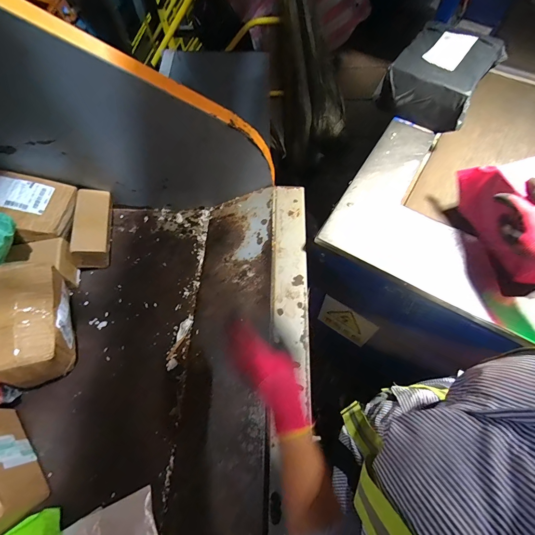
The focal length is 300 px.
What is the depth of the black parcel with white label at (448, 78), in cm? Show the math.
Endpoints: (468, 31), (408, 121)
Physical span: about 26.1 cm
Span in pixels = sqrt((468 - 408)^2 + (121 - 31)^2) = 108 px
Distance from the camera = focal length * physical span / span in pixels = 300 * 26.1 / 108 = 72.5 cm
